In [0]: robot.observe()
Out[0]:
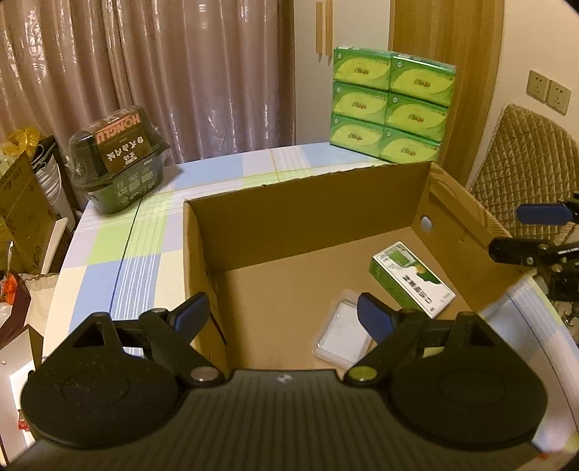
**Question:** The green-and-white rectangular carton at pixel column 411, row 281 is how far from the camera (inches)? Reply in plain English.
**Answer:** I'd estimate 12.0 in.

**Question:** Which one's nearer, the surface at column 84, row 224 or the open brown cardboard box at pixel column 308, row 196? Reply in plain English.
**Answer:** That would be the open brown cardboard box at pixel column 308, row 196.

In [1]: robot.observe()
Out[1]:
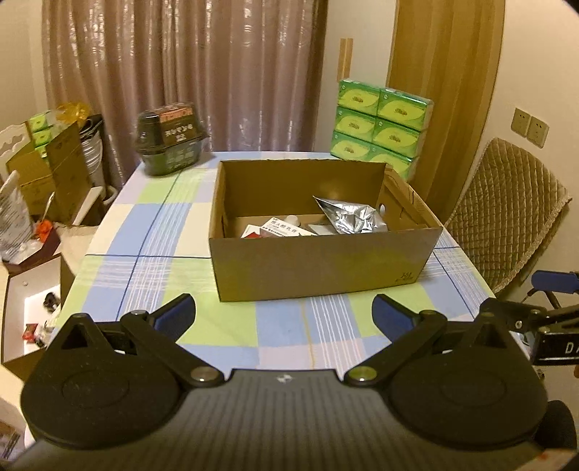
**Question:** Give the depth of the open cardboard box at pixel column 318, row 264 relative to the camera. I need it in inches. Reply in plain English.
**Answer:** I'd estimate 14.0 in.

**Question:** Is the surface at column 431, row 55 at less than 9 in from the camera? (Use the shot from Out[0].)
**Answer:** no

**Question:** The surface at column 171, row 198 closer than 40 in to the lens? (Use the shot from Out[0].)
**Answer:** yes

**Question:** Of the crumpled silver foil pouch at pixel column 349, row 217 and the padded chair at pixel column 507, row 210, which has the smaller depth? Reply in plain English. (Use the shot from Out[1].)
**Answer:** That's the crumpled silver foil pouch.

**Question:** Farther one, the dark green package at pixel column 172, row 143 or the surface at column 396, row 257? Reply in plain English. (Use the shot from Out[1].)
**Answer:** It's the dark green package at pixel column 172, row 143.

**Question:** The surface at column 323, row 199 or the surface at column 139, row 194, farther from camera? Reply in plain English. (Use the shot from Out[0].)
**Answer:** Probably the surface at column 139, row 194.

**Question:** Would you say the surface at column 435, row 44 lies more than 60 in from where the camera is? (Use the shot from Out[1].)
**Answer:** no

